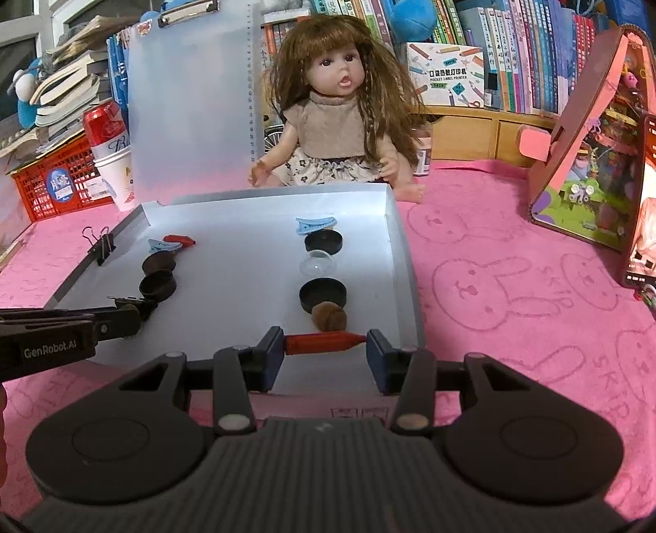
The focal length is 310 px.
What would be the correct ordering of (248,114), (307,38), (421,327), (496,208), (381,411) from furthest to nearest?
(248,114) > (496,208) > (307,38) > (421,327) > (381,411)

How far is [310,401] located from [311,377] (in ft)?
0.151

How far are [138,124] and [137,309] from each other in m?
0.327

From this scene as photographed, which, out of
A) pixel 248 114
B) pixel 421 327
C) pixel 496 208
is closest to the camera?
pixel 421 327

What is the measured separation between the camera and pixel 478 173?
0.396 m

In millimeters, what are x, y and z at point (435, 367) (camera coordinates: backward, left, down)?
(-81, -32, 31)

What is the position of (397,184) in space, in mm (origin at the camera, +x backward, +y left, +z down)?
(-323, -81, -85)

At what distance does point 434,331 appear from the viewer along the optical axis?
7.50 inches

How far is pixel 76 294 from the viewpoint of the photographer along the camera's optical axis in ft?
0.732

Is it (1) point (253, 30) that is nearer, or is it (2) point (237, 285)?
(2) point (237, 285)

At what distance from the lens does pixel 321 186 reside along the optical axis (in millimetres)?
307

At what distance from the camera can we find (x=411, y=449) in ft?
0.154

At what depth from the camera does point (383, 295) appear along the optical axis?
8.62 inches

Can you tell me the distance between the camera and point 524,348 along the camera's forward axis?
166mm

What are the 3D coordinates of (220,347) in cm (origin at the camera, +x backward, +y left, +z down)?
(-19.2, 7.0, 5.8)

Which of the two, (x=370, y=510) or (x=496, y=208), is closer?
(x=370, y=510)

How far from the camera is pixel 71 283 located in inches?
8.69

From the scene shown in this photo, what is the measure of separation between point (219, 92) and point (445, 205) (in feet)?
1.076

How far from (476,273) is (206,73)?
16.27 inches

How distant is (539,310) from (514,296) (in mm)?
24

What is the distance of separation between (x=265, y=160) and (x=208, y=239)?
0.131 metres

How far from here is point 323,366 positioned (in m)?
0.176

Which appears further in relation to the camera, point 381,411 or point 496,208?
point 496,208
